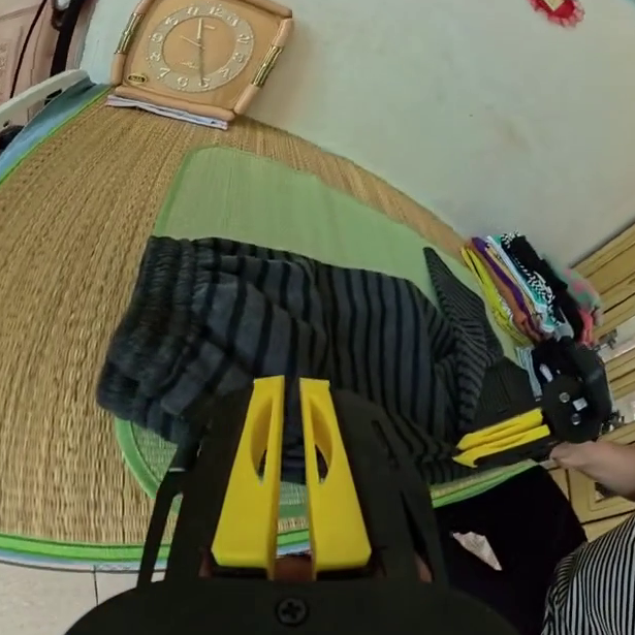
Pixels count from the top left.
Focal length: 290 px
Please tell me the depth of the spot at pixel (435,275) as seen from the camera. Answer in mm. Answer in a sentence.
Relative to the camera, the spot at pixel (435,275) sits at a depth of 800 millimeters.

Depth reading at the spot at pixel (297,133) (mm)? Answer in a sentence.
From the look of it, the spot at pixel (297,133) is 874 millimeters from the camera.

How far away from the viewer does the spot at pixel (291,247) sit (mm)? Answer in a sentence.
The spot at pixel (291,247) is at a depth of 517 millimeters.

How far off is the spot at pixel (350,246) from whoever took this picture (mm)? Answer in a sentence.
Measured from the camera, the spot at pixel (350,246) is 635 millimeters away.

